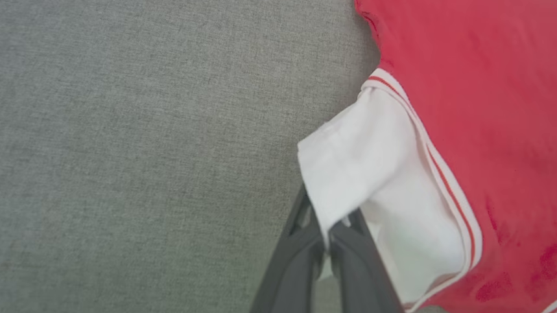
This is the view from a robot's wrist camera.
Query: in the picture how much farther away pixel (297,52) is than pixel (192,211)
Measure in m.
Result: 0.032
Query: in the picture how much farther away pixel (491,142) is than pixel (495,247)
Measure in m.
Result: 0.028
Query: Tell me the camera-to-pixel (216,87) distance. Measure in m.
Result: 0.193
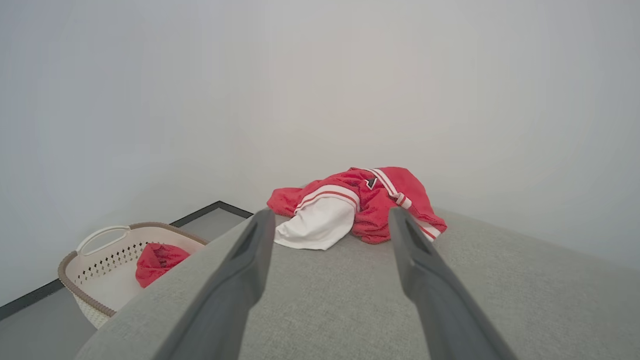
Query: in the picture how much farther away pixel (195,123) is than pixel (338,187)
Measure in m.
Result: 0.539
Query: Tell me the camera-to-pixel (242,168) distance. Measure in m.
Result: 1.030
